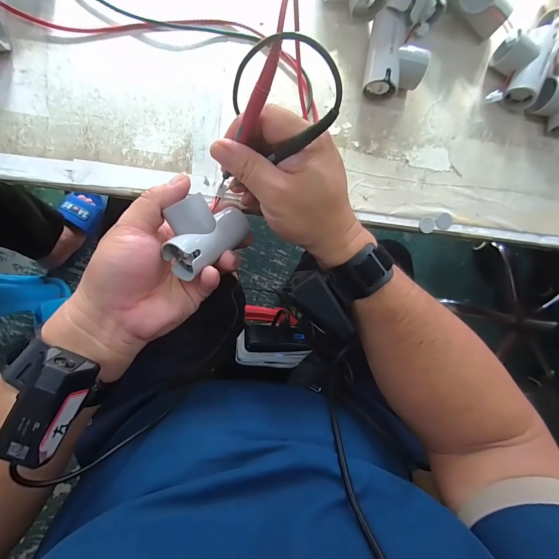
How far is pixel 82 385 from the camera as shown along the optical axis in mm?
184

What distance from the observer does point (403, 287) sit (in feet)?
0.798

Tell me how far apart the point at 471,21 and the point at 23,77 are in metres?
0.451

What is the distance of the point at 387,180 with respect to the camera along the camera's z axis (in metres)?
0.312

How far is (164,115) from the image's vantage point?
0.906ft

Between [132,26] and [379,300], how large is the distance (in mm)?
336

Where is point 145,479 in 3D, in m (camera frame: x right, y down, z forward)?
(-0.092, 0.137, 0.201)

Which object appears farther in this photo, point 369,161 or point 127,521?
point 369,161

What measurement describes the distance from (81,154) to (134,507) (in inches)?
11.12

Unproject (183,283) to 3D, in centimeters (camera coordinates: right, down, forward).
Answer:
(-8.4, 0.3, 25.5)

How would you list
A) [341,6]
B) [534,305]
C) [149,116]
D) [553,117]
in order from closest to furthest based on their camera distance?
[149,116], [341,6], [553,117], [534,305]

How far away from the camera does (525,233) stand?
13.51 inches

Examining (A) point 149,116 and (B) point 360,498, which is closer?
(B) point 360,498

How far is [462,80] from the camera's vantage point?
0.328 m

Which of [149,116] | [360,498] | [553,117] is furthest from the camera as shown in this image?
[553,117]

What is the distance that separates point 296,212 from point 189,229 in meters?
0.085

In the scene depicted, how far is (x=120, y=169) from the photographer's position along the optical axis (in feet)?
0.886

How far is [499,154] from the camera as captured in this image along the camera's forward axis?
33.8 centimetres

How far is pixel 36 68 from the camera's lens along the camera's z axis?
258 millimetres

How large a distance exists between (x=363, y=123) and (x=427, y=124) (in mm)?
75

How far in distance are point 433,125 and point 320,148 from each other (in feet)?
0.641

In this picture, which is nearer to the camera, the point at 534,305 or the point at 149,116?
the point at 149,116

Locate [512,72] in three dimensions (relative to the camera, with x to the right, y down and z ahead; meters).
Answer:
(0.254, -0.226, 0.318)
